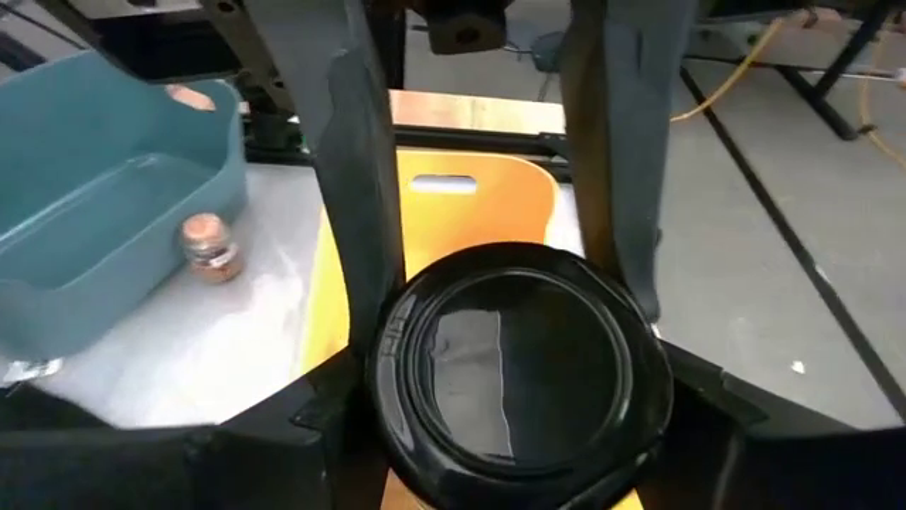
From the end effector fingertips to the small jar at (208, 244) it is 14.4 inches.
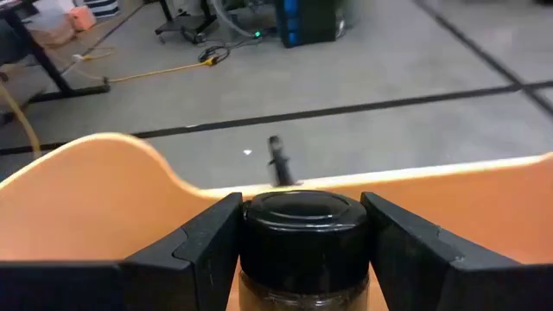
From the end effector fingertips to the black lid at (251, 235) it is 1.1 inches.
